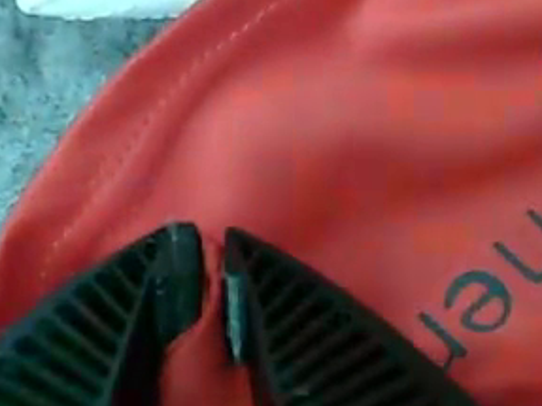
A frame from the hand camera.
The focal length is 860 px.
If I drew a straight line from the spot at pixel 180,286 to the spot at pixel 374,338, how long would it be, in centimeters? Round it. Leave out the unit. 3
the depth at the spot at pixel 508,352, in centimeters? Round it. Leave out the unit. 16
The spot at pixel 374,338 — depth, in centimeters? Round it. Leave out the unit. 10
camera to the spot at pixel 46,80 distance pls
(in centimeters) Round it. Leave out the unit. 16
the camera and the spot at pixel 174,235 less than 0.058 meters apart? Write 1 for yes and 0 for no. 0
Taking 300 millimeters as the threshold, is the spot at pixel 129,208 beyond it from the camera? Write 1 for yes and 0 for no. 0
